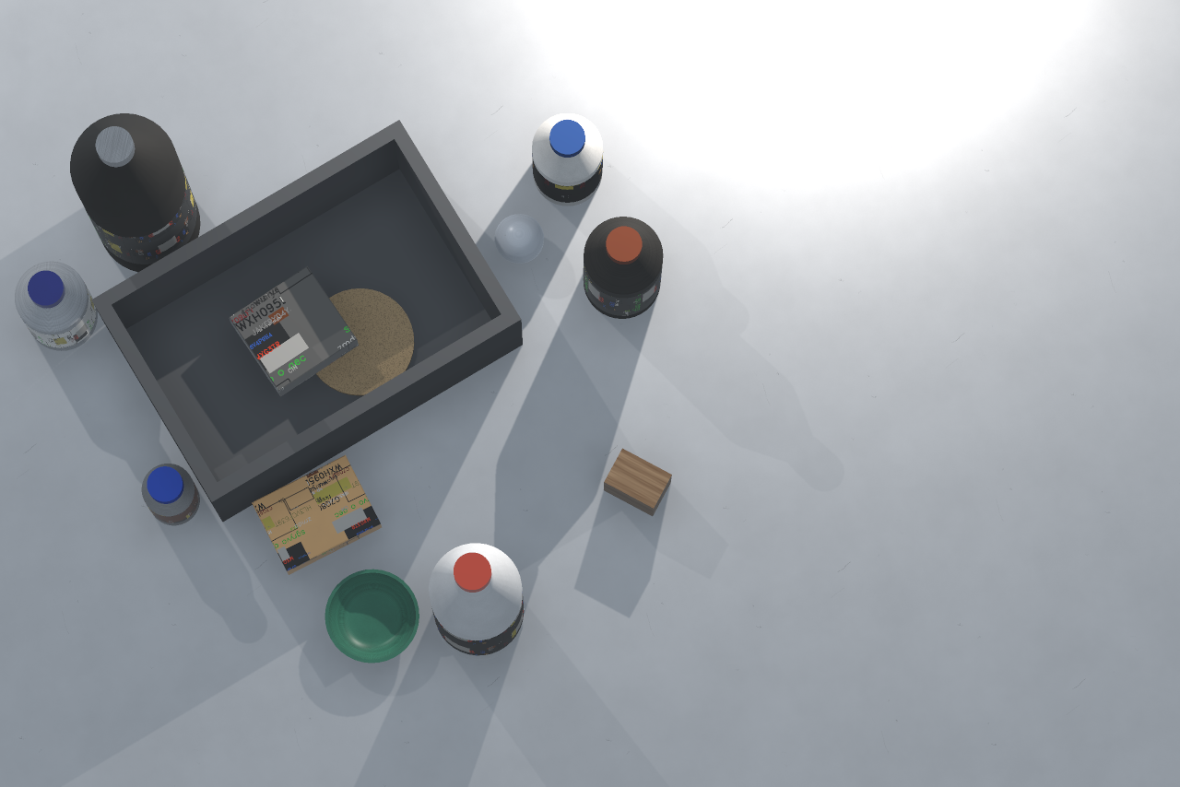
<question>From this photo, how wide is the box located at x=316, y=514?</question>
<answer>~0.09 m</answer>
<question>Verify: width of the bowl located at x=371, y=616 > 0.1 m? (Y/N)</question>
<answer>N</answer>
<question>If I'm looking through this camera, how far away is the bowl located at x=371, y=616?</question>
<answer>~3.91 m</answer>
